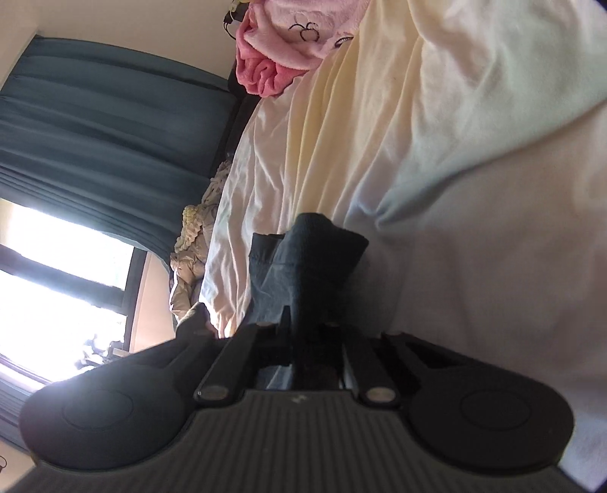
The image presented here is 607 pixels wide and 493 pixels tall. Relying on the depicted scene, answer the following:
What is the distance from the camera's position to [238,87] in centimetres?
150.1

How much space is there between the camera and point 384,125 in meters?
0.19

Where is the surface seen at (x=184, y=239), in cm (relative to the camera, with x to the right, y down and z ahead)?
(-49.3, -1.8, 117.8)

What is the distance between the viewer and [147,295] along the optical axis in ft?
4.92

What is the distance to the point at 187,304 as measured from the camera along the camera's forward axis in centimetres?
109.7

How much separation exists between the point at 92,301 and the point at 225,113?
1495 mm

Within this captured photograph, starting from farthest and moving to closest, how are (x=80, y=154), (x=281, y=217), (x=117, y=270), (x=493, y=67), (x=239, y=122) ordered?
(x=117, y=270)
(x=80, y=154)
(x=239, y=122)
(x=281, y=217)
(x=493, y=67)

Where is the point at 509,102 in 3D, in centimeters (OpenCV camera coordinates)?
(9.9, -6.6, 9.2)

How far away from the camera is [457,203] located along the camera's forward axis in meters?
0.12

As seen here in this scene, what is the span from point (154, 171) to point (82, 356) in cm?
109.8

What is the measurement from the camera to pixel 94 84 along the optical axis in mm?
1230

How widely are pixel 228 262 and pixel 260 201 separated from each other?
0.406 feet

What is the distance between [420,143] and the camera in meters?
0.15

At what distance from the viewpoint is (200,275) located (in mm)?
1146

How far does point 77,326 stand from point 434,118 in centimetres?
214.1

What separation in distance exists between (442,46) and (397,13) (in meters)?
0.12

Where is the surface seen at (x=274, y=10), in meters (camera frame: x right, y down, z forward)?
(-0.037, -0.378, 0.341)

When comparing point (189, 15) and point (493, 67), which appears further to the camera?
point (189, 15)

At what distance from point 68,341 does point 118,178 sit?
3.944 feet

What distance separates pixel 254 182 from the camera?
0.45 metres

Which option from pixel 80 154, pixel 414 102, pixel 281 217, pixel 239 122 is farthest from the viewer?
pixel 80 154

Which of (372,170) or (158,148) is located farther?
(158,148)

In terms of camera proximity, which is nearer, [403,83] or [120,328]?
[403,83]
